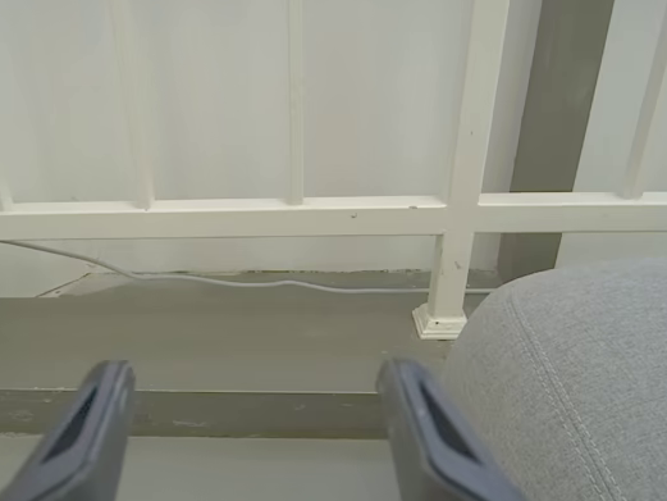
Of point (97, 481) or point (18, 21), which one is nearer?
point (97, 481)

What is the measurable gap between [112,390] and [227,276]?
3.076 feet

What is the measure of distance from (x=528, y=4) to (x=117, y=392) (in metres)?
0.982

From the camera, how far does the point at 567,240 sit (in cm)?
102.6

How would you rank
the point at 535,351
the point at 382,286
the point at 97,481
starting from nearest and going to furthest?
the point at 97,481 < the point at 535,351 < the point at 382,286

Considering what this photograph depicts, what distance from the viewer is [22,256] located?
0.972m

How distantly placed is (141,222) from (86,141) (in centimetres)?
28.2

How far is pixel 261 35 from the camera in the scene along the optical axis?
0.939 m

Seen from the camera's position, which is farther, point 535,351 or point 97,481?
point 535,351

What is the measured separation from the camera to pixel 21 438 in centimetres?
73.0

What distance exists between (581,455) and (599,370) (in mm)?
60

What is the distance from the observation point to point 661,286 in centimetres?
43.2

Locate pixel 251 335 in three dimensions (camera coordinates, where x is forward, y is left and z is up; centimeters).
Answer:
(84.7, 11.0, -11.6)

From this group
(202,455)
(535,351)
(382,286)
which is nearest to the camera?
(535,351)

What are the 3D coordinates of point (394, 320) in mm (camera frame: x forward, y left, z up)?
(889, -85, -99)

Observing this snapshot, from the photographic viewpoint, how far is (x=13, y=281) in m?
0.973

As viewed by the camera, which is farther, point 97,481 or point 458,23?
point 458,23

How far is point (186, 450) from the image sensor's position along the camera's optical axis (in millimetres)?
728

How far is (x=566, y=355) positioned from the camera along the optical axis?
0.390 m

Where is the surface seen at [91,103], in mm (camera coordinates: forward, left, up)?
(949, 369, 227)

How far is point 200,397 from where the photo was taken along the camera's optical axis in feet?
2.391

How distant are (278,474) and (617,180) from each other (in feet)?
2.122

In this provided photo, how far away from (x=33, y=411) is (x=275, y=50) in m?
0.608
